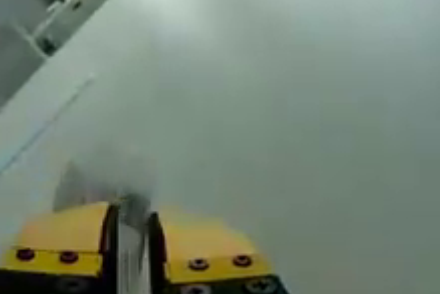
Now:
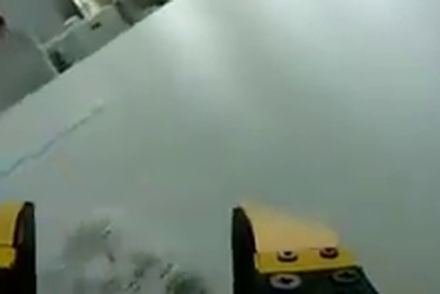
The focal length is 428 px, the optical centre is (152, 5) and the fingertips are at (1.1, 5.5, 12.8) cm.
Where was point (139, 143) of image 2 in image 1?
[134, 105]
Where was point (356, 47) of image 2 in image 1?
out of view
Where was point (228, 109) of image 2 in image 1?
[209, 60]
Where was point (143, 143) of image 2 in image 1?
[138, 104]
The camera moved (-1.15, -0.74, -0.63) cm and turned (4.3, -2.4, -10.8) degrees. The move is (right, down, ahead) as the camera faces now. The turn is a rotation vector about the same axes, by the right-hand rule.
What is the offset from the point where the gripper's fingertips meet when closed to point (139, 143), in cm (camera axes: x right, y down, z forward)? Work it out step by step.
In image 1: (134, 105)
Lens distortion: too large to triangulate
Estimated depth ≈ 33.5 cm
Right of the camera ≈ -1.1 cm
Down from the camera ≈ 11.2 cm
Offset = (right, down, depth) - fingertips = (-1.1, 11.2, 33.5) - (1.1, 5.5, 12.8) = (-2.2, 5.7, 20.7) cm
Between the fingers? no
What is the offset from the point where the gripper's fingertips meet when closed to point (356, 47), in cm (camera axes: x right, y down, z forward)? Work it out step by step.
In image 1: out of view, so can't triangulate
Estimated depth ≈ 26.2 cm
Right of the camera ≈ 13.6 cm
Down from the camera ≈ 2.8 cm
Offset = (right, down, depth) - fingertips = (13.6, 2.8, 26.2) - (1.1, 5.5, 12.8) = (12.5, -2.7, 13.4) cm
Between the fingers? no
